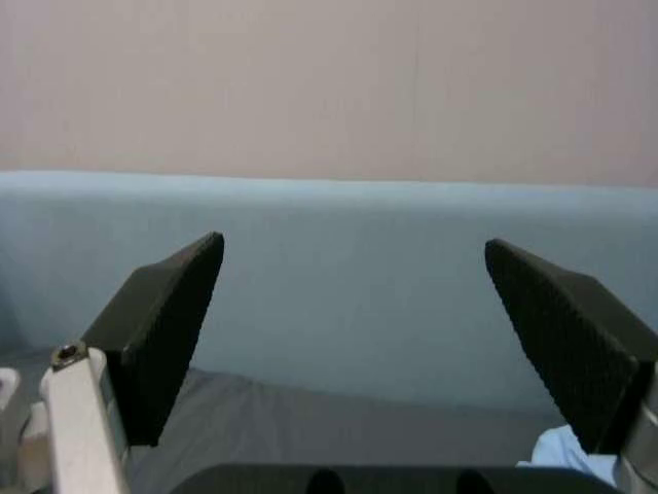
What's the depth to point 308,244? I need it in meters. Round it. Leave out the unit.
0.46
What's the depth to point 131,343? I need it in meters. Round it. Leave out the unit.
0.07
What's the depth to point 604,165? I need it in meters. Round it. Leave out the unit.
0.48
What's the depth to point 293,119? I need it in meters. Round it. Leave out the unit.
0.54
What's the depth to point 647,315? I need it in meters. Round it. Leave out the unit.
0.38
